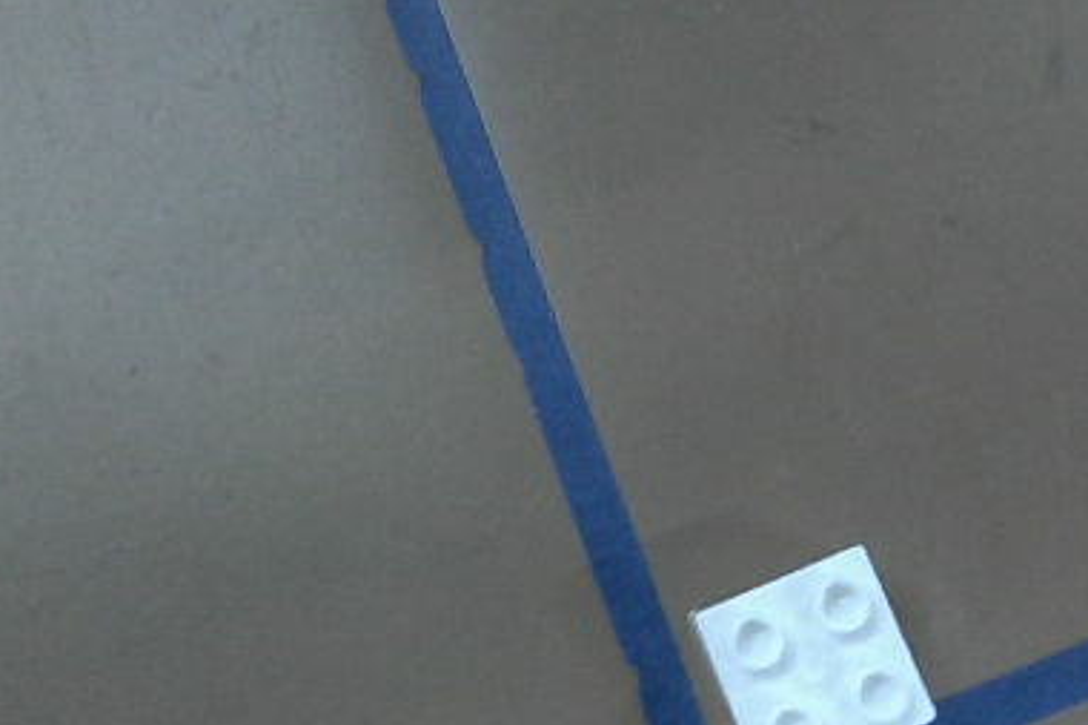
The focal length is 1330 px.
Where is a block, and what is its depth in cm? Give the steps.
Location: (808, 654)
Endpoints: (729, 703), (901, 631)
Apparent size = √((901 − 729)² + (703 − 631)²) = 186 px
Actual size ≈ 3.2 cm
Distance = focal length × actual size ÷ apparent size = 1330 × 3.2 ÷ 186 = 22.9 cm
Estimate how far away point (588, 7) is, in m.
0.26
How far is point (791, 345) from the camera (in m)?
0.26
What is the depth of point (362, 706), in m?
0.24
